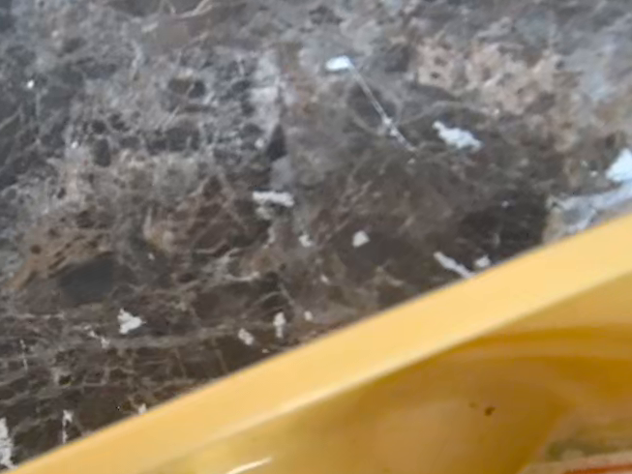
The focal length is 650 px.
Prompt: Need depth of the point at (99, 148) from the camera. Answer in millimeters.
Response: Roughly 138mm from the viewpoint.

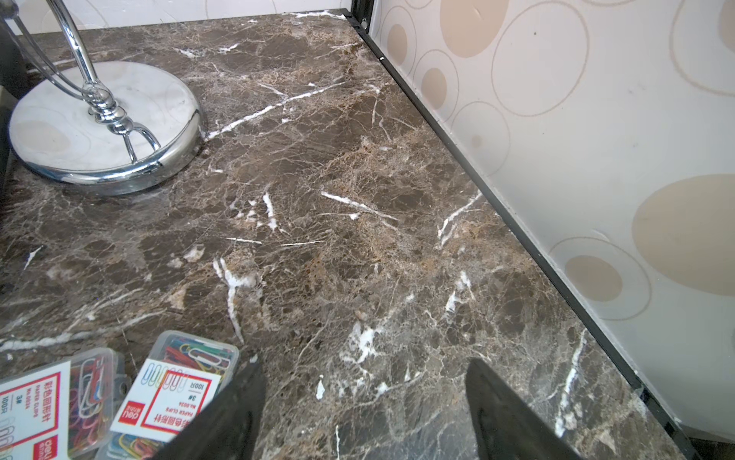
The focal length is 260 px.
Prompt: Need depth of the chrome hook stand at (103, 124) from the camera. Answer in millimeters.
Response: Roughly 230mm from the viewpoint.

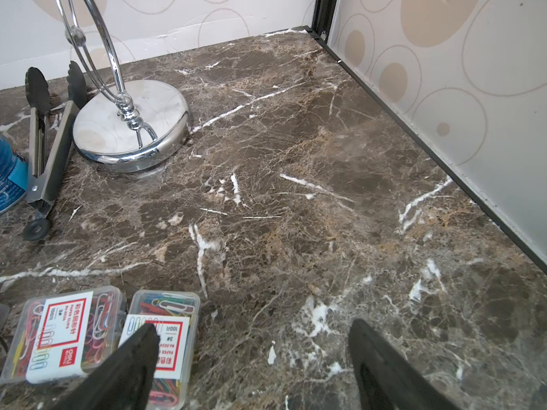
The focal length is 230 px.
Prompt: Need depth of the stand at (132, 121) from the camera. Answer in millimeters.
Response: Roughly 268mm from the viewpoint.

